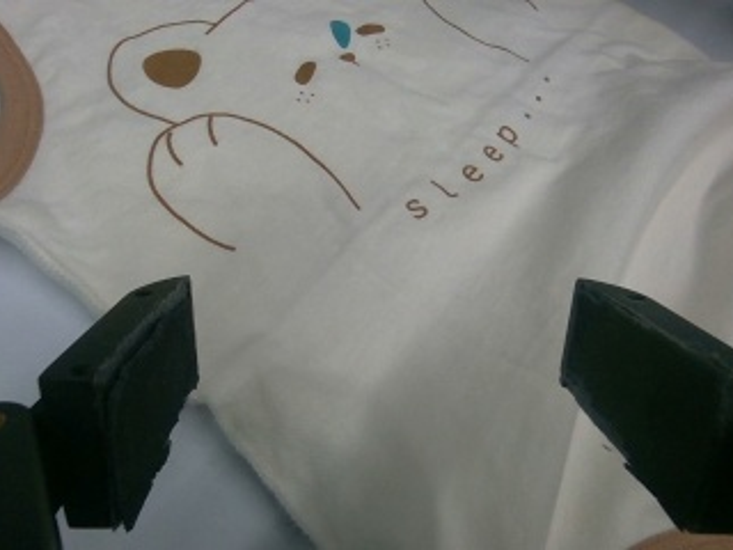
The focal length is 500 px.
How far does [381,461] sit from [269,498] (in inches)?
1.18

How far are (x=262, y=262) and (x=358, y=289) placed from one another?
0.031 m

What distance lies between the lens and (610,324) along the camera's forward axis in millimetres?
86

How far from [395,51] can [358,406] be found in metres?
0.153

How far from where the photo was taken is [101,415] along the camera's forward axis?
0.202ft

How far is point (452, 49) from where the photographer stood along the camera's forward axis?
22.0 centimetres

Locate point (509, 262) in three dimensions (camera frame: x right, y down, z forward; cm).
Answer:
(4.7, -0.4, 16.9)

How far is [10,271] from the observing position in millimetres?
138

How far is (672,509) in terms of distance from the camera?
0.074 m

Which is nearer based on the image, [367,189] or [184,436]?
[184,436]

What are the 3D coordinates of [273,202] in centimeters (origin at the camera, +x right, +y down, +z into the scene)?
(-3.1, -2.4, 16.4)

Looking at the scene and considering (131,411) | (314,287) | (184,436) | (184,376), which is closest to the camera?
(131,411)

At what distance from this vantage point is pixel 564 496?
0.442 ft

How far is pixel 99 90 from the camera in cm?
17.7

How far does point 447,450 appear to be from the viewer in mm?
135

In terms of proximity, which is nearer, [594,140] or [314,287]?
[314,287]
